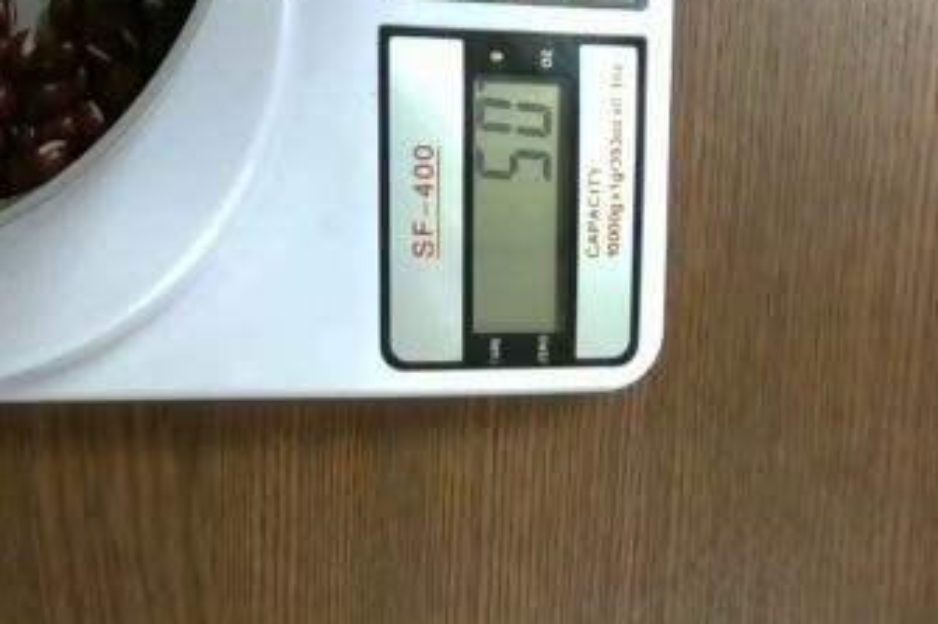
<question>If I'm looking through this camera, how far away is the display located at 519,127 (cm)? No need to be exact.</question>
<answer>19</answer>
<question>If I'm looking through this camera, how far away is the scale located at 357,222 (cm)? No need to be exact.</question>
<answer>18</answer>
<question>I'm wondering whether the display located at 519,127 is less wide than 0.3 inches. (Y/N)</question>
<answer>N</answer>
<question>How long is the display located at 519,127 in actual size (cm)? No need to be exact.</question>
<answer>5</answer>
